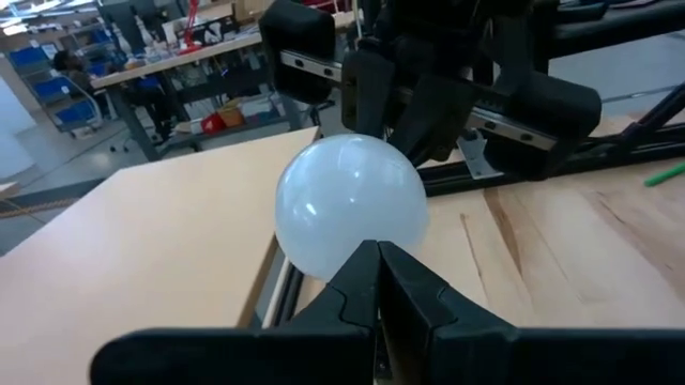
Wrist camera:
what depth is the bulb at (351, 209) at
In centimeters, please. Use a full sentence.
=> Measured from the camera, the bulb at (351, 209) is 11.6 cm away.
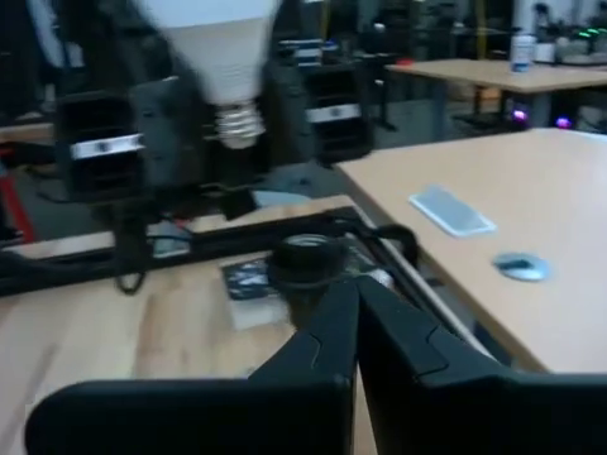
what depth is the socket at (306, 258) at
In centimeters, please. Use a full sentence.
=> Measured from the camera, the socket at (306, 258) is 22.0 cm away.
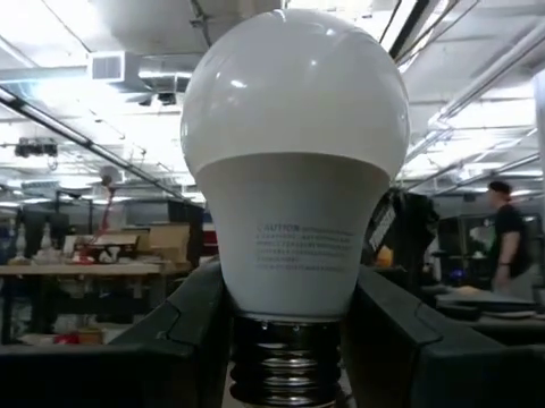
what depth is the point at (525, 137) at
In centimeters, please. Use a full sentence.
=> Measured from the camera, the point at (525, 137) is 461.1 cm away.
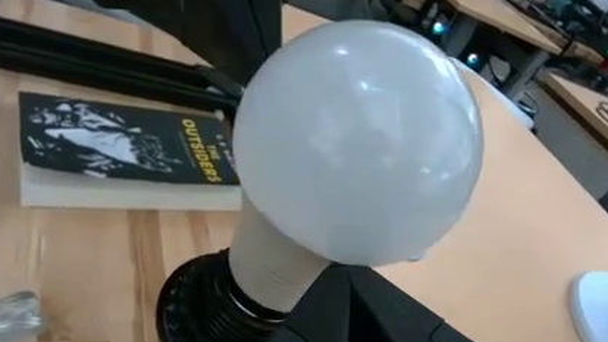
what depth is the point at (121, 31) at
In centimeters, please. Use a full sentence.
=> Measured from the camera, the point at (121, 31) is 65.9 cm away.
